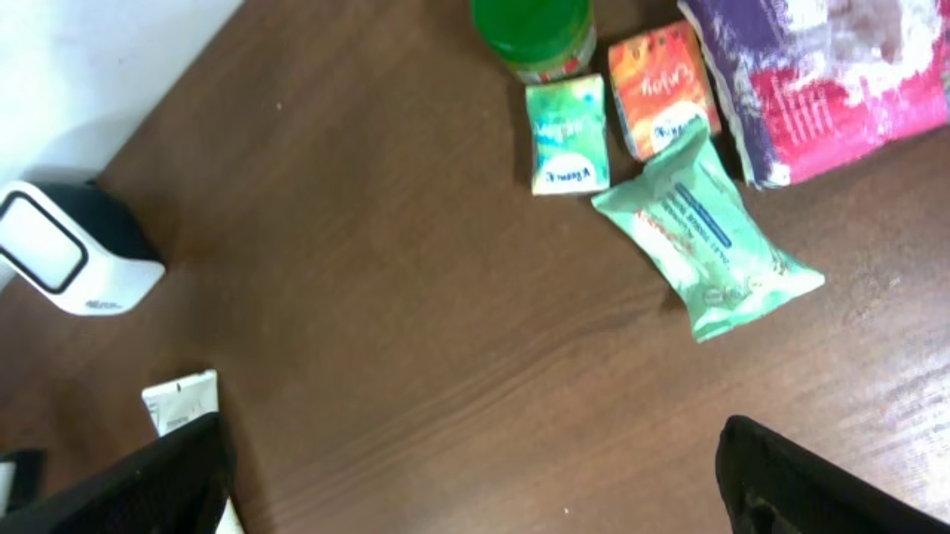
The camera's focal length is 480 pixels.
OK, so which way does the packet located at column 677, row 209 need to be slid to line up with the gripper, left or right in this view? left
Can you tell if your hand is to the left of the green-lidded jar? yes
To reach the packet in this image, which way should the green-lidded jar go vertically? down
